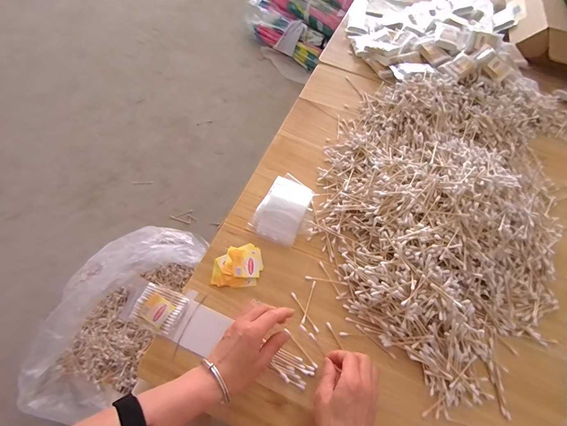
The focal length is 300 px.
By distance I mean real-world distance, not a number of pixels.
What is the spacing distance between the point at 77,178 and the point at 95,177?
0.184ft

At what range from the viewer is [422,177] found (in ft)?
1.699

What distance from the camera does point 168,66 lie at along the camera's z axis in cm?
133.0

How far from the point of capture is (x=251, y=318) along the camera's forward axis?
38.5cm

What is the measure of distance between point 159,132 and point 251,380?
3.718 feet

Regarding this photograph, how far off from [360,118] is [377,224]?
0.271m

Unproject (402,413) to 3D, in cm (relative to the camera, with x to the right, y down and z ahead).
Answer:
(15.9, 26.6, 40.3)

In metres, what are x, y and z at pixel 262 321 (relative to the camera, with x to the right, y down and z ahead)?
(-0.026, 0.136, 0.381)

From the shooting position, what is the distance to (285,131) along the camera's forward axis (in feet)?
2.052

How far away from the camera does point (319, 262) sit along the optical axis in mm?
496

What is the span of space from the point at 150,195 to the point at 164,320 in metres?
0.745

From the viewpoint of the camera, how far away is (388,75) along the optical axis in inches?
27.48

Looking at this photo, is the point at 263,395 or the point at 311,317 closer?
the point at 263,395

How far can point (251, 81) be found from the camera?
1.411 metres

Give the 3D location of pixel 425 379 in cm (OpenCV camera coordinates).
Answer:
(19.5, 22.8, 41.5)

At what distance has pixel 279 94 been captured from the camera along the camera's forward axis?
1439 mm

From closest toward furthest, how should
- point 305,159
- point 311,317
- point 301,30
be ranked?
1. point 311,317
2. point 305,159
3. point 301,30

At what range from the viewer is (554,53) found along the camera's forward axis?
2.442ft

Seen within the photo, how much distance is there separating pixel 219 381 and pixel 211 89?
125.1 centimetres

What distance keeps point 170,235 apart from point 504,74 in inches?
36.16

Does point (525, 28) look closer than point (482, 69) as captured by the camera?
No

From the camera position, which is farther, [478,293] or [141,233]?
[141,233]

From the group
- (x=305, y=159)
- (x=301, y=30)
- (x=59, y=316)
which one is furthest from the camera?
(x=301, y=30)
